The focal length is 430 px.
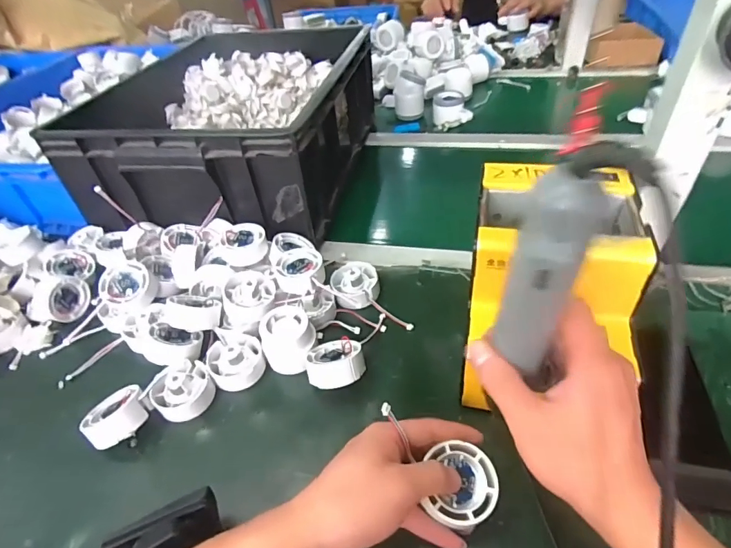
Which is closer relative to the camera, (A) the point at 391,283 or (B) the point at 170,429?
(B) the point at 170,429

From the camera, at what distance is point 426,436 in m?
0.313

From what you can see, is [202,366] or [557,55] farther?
[557,55]

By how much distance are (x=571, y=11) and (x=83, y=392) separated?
1.119 metres

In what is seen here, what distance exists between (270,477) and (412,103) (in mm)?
744

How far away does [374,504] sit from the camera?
0.253 m

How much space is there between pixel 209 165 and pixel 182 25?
111.4 cm

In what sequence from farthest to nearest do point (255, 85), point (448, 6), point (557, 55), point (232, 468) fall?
point (448, 6) > point (557, 55) > point (255, 85) > point (232, 468)

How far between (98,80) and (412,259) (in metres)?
0.924

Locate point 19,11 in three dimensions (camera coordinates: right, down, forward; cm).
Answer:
(-81.1, -61.7, 101.1)

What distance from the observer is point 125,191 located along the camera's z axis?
559 mm

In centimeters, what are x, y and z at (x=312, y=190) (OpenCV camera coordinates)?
(-6.6, -10.4, 53.5)

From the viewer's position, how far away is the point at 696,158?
0.374 meters

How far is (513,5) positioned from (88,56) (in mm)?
1118

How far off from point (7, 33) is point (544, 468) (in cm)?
137.0

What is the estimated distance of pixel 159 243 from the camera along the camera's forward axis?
1.867 ft

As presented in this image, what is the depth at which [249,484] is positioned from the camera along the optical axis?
36.1 centimetres

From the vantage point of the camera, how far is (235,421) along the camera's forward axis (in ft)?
1.317

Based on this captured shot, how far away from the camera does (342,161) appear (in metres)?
0.680

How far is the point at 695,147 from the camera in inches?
14.51

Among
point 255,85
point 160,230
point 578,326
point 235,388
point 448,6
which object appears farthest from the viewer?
point 448,6

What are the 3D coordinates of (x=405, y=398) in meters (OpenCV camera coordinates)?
(0.036, 0.113, 0.390)

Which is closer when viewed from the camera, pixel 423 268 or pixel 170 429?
pixel 170 429
